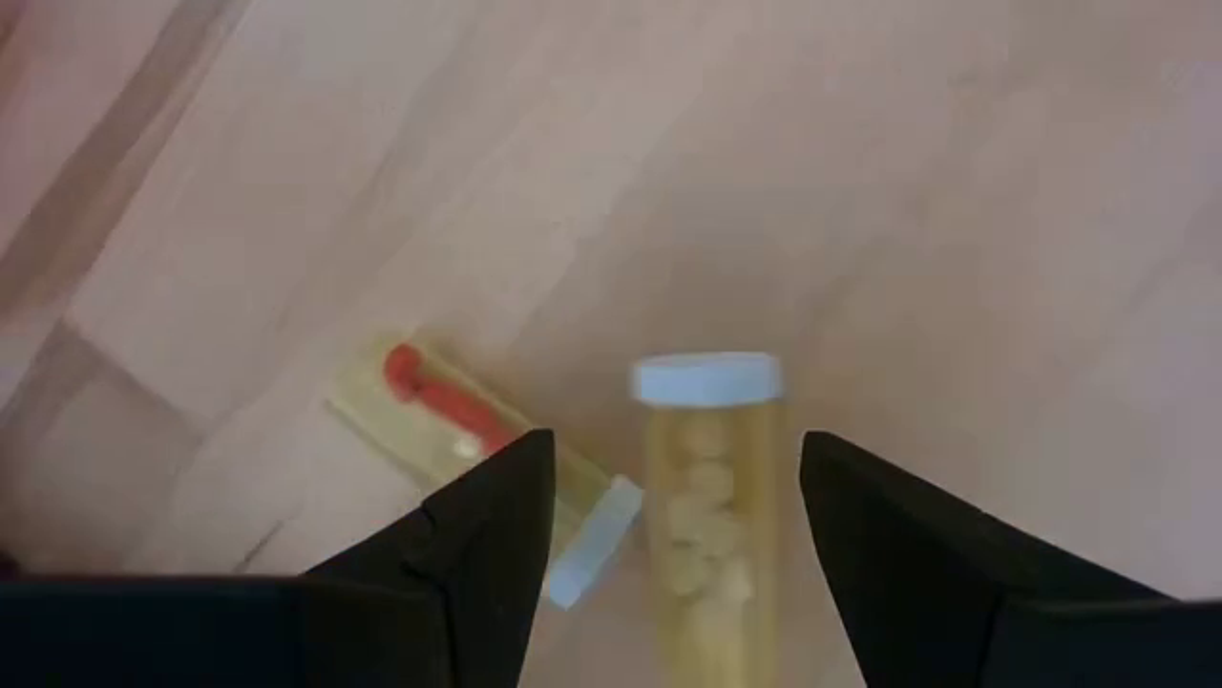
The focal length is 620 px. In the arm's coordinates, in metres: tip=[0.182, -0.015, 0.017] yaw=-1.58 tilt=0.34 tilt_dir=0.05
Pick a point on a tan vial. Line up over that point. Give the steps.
Tan vial: pixel (711, 515)
Going straight down, the gripper lands at: (664, 430)
Offset right in the image: about 0.011 m
Offset up in the image: about -0.020 m
Image right, in the arm's axes = (cos(yaw), sin(yaw)) = (cos(-1.58), sin(-1.58)) = (-0.009, -1.000)
Image up, in the arm's axes = (-sin(yaw), cos(yaw)) = (1.000, -0.009)
Move = offset right * image right + offset up * image up = 0.011 * (-0.009, -1.000) + (-0.020) * (1.000, -0.009) = (-0.020, -0.011) m
New position = tip + move = (0.182, -0.015) + (-0.020, -0.011) = (0.162, -0.026) m
Distance to move = sqrt((-0.020)^2 + (-0.011)^2) = 0.023 m
Lined up before the move (within 0.02 m)? 0.023 >= 0.02, so no
